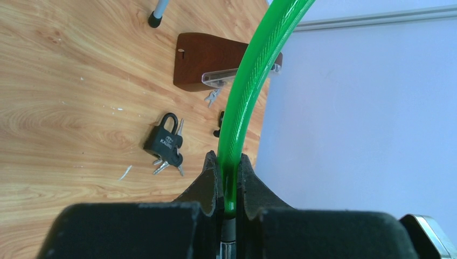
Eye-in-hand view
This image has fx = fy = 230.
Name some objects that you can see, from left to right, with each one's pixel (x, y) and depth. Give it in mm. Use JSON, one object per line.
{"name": "small black object", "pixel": [154, 22], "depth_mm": 386}
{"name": "black padlock", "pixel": [161, 143], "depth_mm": 417}
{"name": "brown wooden block", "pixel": [196, 54], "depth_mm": 435}
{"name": "silver key", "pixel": [213, 95], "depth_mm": 579}
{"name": "clear plastic piece", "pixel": [217, 79], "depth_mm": 439}
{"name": "metal rod", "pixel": [341, 21], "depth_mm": 854}

